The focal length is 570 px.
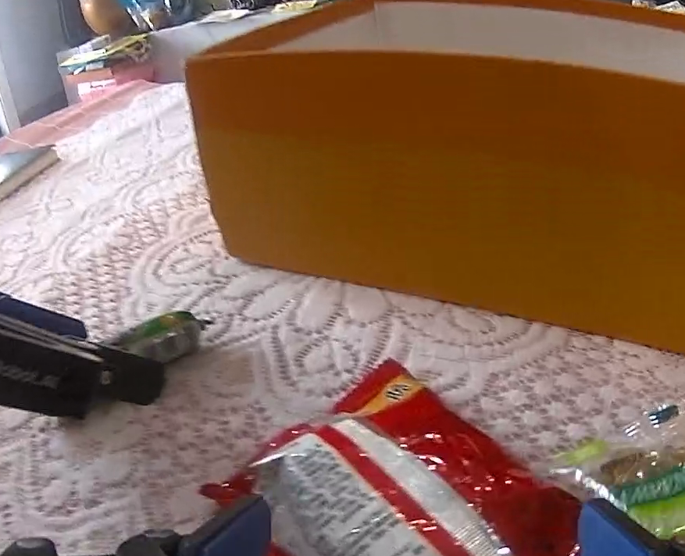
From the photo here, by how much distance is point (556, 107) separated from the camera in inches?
7.52

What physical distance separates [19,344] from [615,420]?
7.99 inches

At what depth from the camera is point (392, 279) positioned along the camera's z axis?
0.275 meters

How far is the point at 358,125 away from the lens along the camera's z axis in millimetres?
234

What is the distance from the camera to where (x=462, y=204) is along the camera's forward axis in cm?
23.2

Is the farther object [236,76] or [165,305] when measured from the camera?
[165,305]

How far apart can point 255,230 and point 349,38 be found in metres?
0.174

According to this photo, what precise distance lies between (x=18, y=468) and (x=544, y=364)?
0.751 feet

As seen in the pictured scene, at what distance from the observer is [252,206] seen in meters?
0.291

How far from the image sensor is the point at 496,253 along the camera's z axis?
23.7 centimetres

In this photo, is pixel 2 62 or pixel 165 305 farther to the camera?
pixel 2 62

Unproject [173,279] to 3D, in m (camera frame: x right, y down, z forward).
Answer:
(-0.095, -0.001, 0.319)

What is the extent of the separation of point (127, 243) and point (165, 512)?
0.216 metres

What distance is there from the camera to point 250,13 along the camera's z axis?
1.930 metres

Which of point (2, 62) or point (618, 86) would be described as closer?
point (618, 86)

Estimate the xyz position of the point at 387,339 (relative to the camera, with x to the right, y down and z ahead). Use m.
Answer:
(0.019, 0.026, 0.249)

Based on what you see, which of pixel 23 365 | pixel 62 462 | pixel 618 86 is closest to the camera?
pixel 23 365

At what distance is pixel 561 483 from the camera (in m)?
0.155

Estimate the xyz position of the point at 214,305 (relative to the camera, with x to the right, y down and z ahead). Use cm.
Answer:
(-6.5, 1.3, 29.1)

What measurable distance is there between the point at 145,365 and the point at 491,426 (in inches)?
5.18

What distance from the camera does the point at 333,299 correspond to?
0.279m

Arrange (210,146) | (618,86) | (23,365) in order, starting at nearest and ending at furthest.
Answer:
(23,365), (618,86), (210,146)

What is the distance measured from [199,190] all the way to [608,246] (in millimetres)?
290
